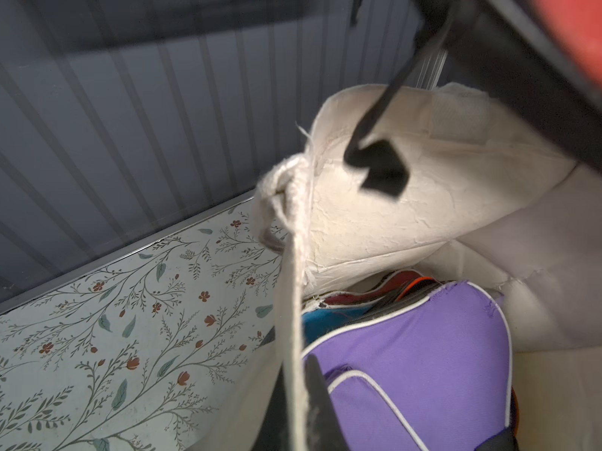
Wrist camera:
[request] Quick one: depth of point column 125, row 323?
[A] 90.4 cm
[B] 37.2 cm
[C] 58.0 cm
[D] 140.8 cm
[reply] [B] 37.2 cm
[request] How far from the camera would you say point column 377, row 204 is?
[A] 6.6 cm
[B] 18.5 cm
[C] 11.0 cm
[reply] [B] 18.5 cm
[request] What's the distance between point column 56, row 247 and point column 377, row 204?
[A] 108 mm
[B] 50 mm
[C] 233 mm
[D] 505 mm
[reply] [D] 505 mm
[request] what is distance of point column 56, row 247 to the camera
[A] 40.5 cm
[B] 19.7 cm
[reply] [A] 40.5 cm
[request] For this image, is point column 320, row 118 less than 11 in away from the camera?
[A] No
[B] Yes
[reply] [B] Yes
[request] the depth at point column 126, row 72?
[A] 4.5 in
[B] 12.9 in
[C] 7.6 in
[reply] [B] 12.9 in
